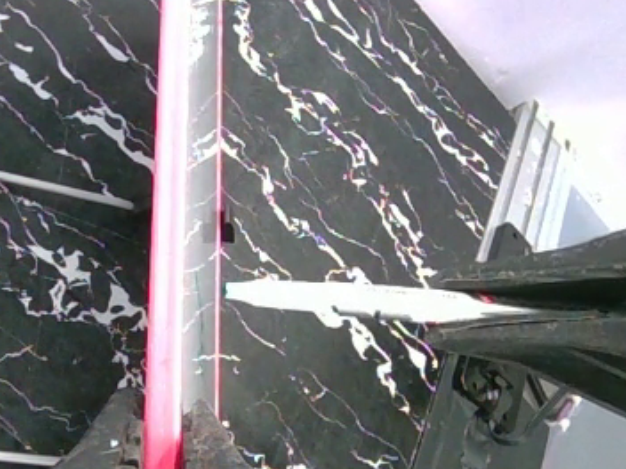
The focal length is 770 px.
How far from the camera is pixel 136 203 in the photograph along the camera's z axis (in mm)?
457

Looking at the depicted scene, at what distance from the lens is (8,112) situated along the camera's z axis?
0.42 meters

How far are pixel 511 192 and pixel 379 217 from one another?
0.21 m

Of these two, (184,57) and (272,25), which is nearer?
(184,57)

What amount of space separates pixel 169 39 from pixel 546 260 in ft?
0.43

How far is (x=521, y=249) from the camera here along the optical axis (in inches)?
29.65

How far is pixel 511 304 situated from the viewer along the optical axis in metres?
0.24

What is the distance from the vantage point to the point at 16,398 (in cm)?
35.8

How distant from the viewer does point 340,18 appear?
0.69 meters

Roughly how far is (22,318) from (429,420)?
0.32 meters

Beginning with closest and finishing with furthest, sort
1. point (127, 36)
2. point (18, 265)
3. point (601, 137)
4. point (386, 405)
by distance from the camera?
1. point (18, 265)
2. point (127, 36)
3. point (386, 405)
4. point (601, 137)

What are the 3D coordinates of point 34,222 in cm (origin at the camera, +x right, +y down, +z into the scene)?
(-15.1, -0.7, 40.3)

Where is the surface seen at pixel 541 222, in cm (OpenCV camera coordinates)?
(21.6, -0.8, 80.0)

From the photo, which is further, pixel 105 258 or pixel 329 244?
pixel 329 244

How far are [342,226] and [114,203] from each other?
19.9 centimetres

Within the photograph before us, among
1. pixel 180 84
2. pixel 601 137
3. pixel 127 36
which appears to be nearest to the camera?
pixel 180 84

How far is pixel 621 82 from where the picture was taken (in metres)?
0.83

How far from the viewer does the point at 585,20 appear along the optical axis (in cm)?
79.7

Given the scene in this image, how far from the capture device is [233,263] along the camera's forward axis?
49.6cm

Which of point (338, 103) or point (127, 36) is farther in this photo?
point (338, 103)

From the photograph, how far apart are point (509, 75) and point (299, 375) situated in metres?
0.48

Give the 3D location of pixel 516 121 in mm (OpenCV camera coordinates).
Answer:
(201, -112, 848)

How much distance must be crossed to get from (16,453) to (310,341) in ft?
0.74
